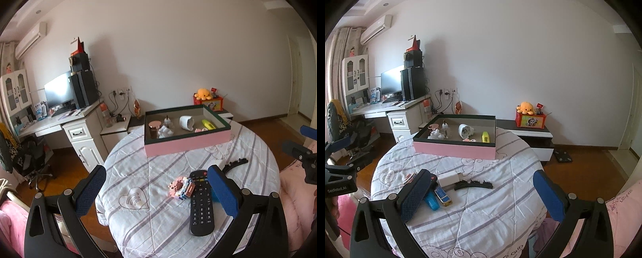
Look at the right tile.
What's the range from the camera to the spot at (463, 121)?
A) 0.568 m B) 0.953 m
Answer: A)
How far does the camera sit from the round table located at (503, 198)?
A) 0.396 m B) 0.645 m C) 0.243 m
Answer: C)
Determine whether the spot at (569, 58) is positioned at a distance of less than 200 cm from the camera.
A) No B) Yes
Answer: B)
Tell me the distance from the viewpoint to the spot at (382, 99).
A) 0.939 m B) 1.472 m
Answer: B)
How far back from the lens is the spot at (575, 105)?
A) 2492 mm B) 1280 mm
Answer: B)
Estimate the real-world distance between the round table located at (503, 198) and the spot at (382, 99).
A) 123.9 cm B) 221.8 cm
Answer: B)
